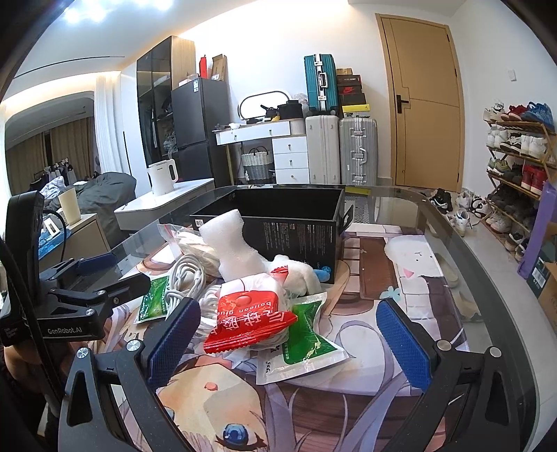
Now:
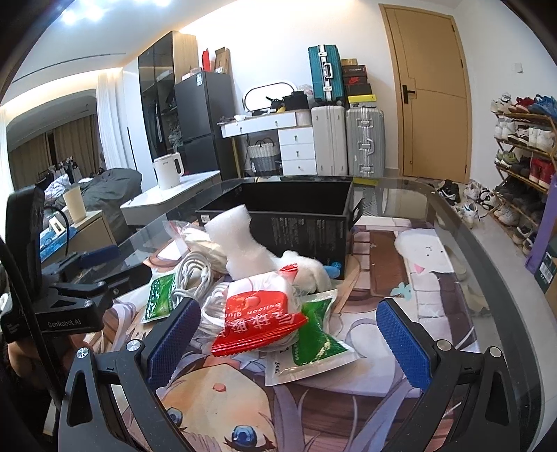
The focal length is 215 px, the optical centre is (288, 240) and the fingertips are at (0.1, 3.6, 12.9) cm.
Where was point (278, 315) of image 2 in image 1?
[268, 313]
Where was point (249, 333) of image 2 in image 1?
[240, 331]
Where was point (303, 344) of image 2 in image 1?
[293, 344]
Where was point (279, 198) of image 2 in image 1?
[271, 204]
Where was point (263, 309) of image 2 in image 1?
[254, 307]
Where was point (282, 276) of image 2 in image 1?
[273, 277]
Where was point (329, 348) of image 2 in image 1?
[318, 347]
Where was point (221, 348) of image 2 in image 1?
[213, 345]
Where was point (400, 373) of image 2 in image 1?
[392, 372]
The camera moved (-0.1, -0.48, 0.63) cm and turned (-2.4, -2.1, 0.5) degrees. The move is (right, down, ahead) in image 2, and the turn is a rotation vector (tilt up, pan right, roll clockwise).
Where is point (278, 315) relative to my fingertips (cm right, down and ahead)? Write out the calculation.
Same point in image 1: (268, 313)
Lens distortion: small
With the camera's turn undone = (268, 313) rotated by (2.4, 2.1, -0.5) degrees = (277, 303)
Parallax in y = 303 - 315 = -12 px
Pixels from centre = 303 - 240 = 63 px
Depth = (focal length × move down - pixels from centre × move ahead) / parallax = (215 × (-0.48) - 63 × 0.63) / (-12) = (-103.2 - 39.69) / (-12) = -142.89 / (-12) = 11.9 cm
Right of the camera ≈ -0.6 cm
Down from the camera ≈ 4.3 cm
Offset = (right, down, depth) - fingertips = (-0.6, 4.3, 11.9) - (0.1, 3.6, 12.9) = (-0.7, 0.7, -1.0) cm
If I closed now, would that point be between the fingertips? yes
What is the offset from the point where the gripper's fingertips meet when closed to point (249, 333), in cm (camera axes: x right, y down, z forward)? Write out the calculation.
Same point in image 1: (240, 331)
Lens distortion: small
With the camera's turn undone = (240, 331) rotated by (2.4, 2.1, -0.5) degrees = (250, 320)
Parallax in y = 320 - 333 = -13 px
Pixels from centre = 320 - 240 = 80 px
Depth = (focal length × move down - pixels from centre × move ahead) / parallax = (215 × (-0.48) - 80 × 0.63) / (-13) = (-103.2 - 50.4) / (-13) = -153.6 / (-13) = 11.8 cm
Right of the camera ≈ -2.3 cm
Down from the camera ≈ 5.5 cm
Offset = (right, down, depth) - fingertips = (-2.3, 5.5, 11.8) - (0.1, 3.6, 12.9) = (-2.4, 1.9, -1.1) cm
If I closed now, would that point be between the fingertips? maybe
